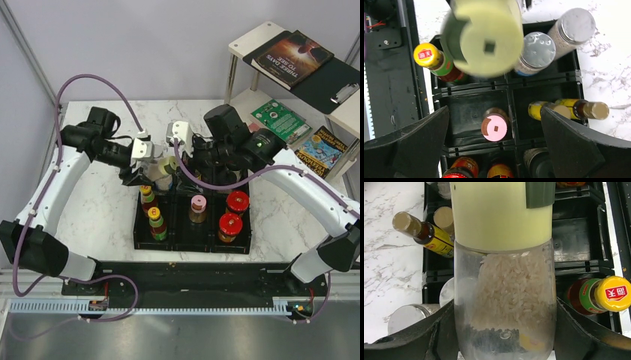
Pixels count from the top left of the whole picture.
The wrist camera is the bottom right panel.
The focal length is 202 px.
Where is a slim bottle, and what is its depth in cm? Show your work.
Position in the image: (425, 235)
Endpoints: (419, 244), (430, 223)
Span in the image = √((430 − 419)² + (244 − 223)²) = 24 px
True span ≈ 3.6 cm
Depth = focal length × true span / span in the image = 202 × 3.6 / 24 = 30.3 cm
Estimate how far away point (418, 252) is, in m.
0.43
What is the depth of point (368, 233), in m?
0.45
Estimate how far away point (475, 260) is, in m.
0.09
